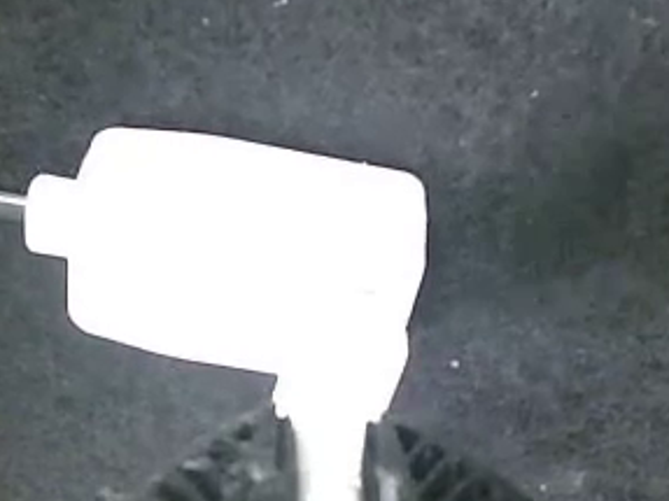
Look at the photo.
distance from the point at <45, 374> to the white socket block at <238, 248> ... 5.7 centimetres.
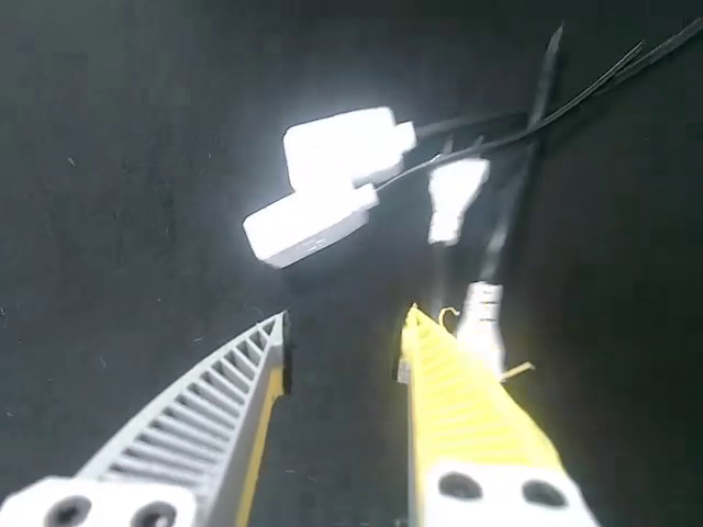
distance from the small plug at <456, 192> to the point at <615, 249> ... 6.6 centimetres.
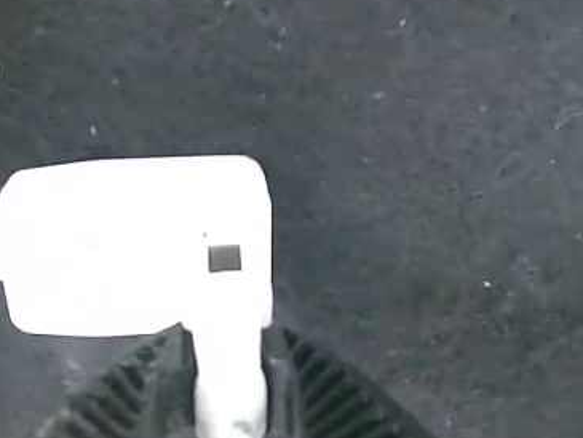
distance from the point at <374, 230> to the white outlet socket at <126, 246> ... 4.7 centimetres.
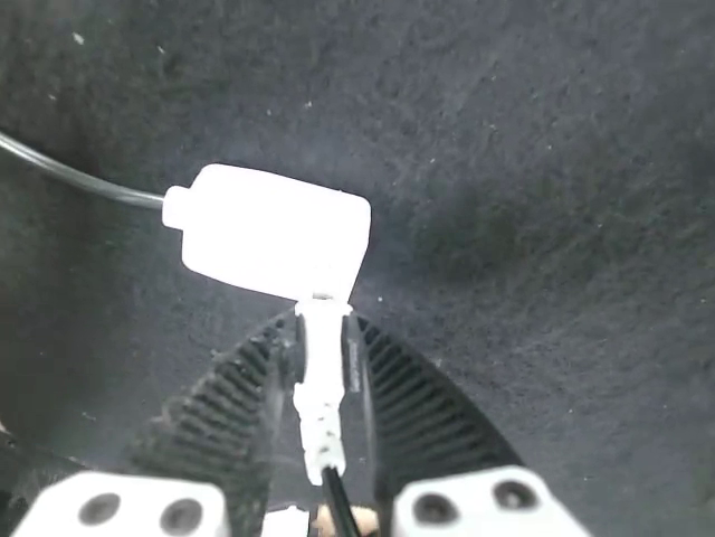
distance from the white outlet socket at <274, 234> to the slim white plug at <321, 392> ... 4.5 centimetres.
